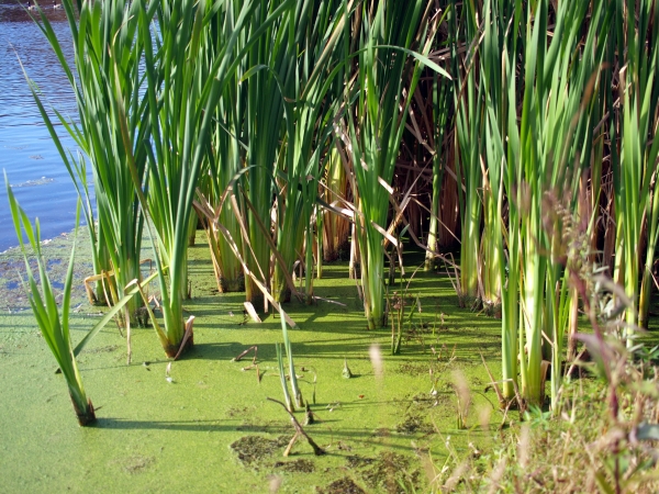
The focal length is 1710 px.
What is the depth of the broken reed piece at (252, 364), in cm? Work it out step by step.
Endpoints: (233, 357), (261, 380)
Physical span ≈ 7.1 cm
Span in the image = √((261 - 233)² + (380 - 357)²) = 36 px
Depth = focal length × physical span / span in the image = 1710 × 7.1 / 36 = 337.2 cm
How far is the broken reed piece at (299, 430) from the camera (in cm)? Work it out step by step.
Endpoints: (268, 396), (318, 455)
Physical span ≈ 13.6 cm
Span in the image = √((318 - 268)² + (455 - 396)²) = 77 px
Depth = focal length × physical span / span in the image = 1710 × 13.6 / 77 = 302.0 cm
